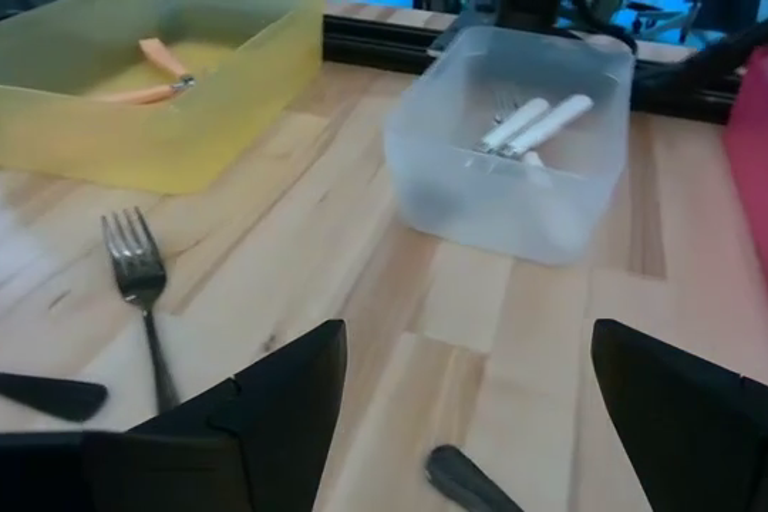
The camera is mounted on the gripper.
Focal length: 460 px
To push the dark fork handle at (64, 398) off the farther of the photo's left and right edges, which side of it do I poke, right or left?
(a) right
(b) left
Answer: (b) left
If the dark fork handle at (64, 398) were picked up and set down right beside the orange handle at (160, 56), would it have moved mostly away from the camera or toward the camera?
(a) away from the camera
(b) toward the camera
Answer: (a) away from the camera
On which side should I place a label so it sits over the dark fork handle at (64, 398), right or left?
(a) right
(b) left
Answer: (b) left
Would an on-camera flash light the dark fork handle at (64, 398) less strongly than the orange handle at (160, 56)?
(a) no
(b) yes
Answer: (a) no
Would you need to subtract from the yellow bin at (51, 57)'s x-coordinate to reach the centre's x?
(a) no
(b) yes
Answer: (a) no
